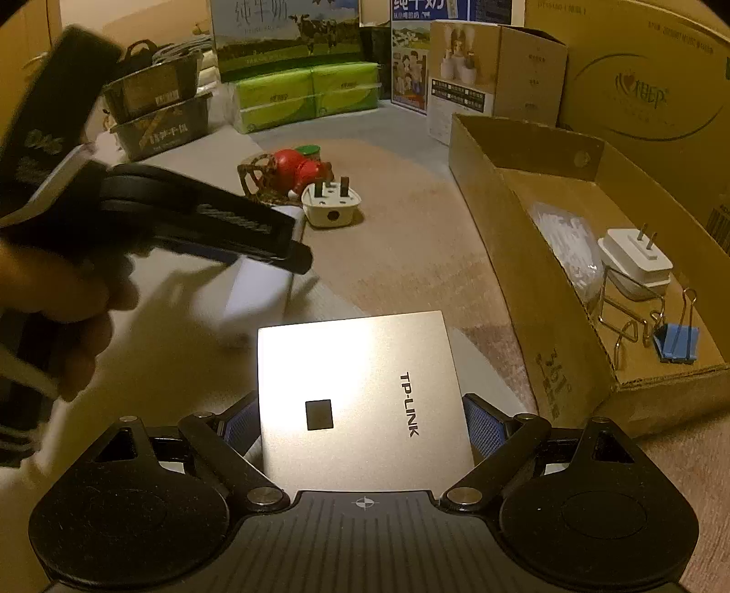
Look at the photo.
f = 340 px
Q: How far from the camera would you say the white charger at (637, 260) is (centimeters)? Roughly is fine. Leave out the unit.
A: 20
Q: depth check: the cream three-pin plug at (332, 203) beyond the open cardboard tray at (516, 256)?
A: Yes.
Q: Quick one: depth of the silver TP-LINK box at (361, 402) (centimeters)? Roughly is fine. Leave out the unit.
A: 12
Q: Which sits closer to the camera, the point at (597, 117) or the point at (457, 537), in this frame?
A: point at (457, 537)
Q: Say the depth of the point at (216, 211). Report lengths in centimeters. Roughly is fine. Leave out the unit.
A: 12
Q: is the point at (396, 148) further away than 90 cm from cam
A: No.
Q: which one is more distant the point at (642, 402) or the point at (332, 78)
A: point at (332, 78)
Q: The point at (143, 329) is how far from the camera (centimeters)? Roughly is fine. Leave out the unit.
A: 21
